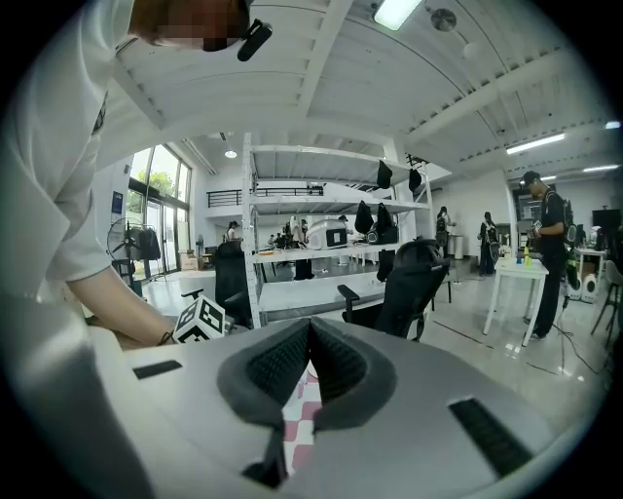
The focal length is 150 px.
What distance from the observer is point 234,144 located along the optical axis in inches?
186.03

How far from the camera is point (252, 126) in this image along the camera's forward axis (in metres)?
1.517

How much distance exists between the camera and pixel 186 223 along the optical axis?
483.4 centimetres

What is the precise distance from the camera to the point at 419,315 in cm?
71.2

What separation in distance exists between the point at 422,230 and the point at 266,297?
573.8cm

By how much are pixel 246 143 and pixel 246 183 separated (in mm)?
325

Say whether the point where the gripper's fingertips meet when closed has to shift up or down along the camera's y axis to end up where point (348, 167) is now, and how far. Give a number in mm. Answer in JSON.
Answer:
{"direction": "up", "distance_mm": 867}

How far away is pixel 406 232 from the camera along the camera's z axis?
73.89 inches

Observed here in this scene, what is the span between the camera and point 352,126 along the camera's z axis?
1.635 meters

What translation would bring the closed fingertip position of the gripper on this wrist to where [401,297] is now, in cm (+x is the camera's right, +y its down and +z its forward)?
(50.2, 22.5, 60.5)

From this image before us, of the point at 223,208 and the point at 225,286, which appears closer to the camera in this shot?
the point at 225,286

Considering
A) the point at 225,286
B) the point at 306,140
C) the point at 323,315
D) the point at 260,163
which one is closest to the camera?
the point at 260,163

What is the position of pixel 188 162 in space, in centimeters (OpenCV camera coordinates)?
(-496.0, -342.0, 436.6)

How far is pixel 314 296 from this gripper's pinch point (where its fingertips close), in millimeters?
1127

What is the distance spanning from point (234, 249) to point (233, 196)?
6236mm

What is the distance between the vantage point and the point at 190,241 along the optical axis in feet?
16.372

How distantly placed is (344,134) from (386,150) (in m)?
0.758

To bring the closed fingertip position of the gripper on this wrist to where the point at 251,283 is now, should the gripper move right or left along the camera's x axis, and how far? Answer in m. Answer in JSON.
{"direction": "left", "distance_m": 0.417}

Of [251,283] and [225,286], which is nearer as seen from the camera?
[251,283]

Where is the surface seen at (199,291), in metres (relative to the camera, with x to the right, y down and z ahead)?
(-1.095, 0.435, 1.190)

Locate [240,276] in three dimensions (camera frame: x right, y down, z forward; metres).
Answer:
(-0.716, 0.294, 1.386)

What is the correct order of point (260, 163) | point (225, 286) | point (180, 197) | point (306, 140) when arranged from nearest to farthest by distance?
point (260, 163) < point (225, 286) < point (180, 197) < point (306, 140)

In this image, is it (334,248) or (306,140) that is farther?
(306,140)

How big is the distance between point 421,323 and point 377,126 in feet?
8.324

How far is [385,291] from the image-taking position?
670mm

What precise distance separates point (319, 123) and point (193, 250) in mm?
5902

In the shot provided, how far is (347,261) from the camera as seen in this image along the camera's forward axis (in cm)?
455.7
